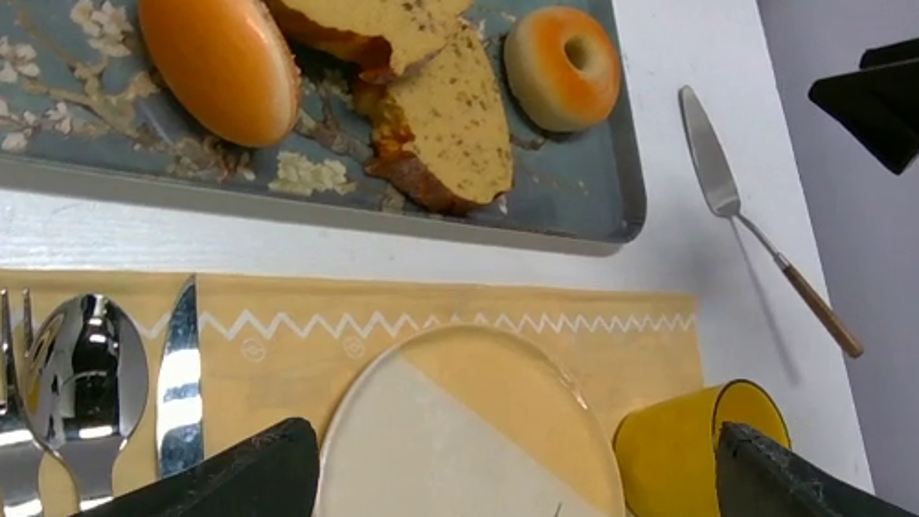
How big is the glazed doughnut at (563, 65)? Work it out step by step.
Physical span ≈ 8.0 cm
Opposite edges: (535, 11), (591, 124)
Span in the image = √((591 - 535)² + (124 - 11)²) = 126 px
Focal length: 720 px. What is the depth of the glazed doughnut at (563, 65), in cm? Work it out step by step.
Depth = focal length × physical span / span in the image = 720 × 8.0 / 126 = 45.7 cm
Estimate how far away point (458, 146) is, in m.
0.404
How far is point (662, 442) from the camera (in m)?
0.449
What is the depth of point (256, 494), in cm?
11.8
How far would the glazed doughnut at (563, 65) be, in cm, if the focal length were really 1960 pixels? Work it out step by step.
Depth = focal length × physical span / span in the image = 1960 × 8.0 / 126 = 124.4 cm
